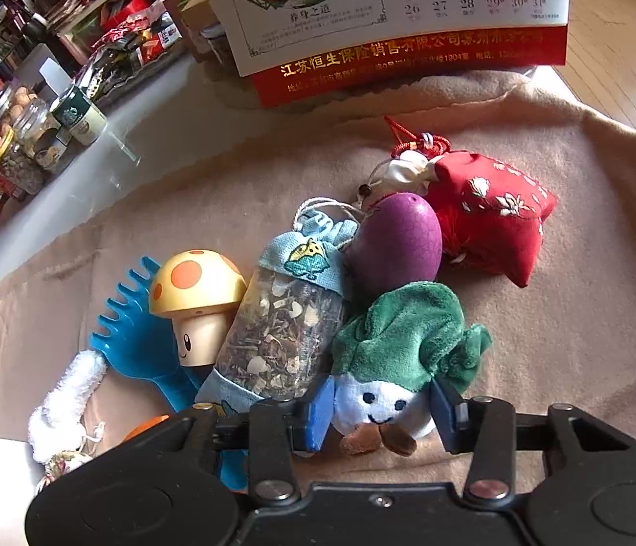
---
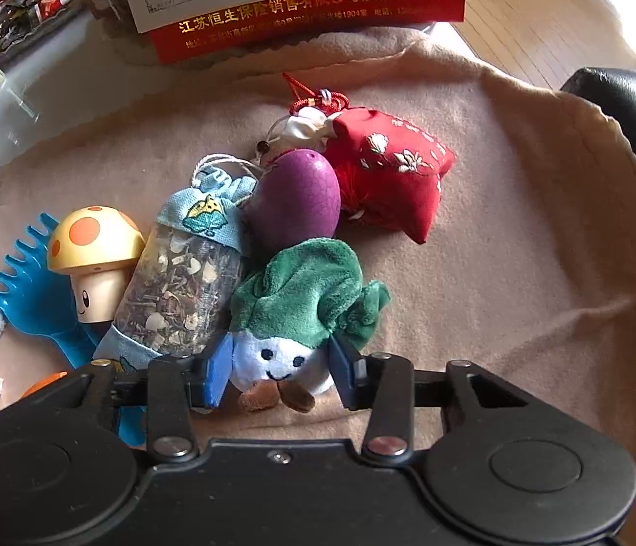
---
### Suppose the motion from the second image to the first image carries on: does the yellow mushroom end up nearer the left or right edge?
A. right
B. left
A

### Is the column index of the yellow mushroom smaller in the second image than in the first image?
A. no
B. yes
B

